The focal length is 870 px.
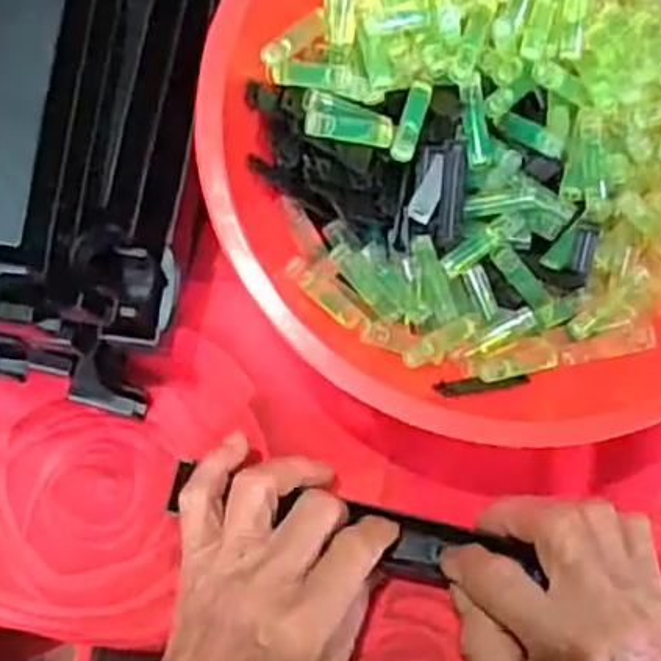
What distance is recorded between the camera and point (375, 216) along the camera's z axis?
1.269 feet

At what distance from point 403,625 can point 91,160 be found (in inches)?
9.20

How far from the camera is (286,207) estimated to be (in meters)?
0.381

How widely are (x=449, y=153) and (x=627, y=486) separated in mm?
171

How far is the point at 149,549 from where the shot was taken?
1.258ft

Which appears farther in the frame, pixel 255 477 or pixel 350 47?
pixel 350 47

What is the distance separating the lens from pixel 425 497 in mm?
386

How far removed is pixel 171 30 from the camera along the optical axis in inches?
14.63

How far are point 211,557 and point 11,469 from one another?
0.113m

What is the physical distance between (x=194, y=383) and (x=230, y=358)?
2.0 centimetres

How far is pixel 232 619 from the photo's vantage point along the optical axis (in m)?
0.320

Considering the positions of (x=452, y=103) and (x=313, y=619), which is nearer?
(x=313, y=619)

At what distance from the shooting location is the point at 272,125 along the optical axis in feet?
1.250

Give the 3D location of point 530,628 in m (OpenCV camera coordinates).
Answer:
(0.075, 0.112, 0.316)

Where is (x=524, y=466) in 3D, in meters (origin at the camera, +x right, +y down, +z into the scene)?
(0.088, 0.062, 0.387)

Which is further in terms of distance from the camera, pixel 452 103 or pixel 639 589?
pixel 452 103

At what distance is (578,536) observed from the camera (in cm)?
32.8

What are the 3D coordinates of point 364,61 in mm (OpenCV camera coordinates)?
(15, -112, 378)

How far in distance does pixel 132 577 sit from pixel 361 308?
0.156 metres

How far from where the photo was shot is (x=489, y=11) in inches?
15.07

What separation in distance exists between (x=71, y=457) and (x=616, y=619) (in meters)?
0.244
